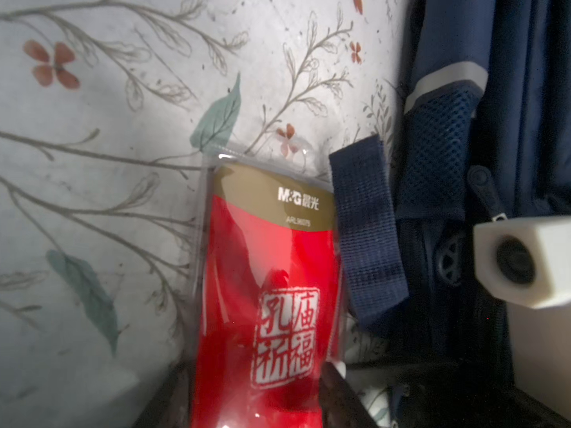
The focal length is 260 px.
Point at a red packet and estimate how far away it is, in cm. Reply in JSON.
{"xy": [271, 285], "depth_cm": 10.2}
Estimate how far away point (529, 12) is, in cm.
14.4
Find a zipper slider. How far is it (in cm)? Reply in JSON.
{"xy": [480, 180], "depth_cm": 15.4}
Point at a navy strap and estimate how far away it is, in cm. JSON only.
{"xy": [376, 280], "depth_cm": 11.7}
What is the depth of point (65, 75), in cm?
7.3
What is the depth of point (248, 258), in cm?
9.7
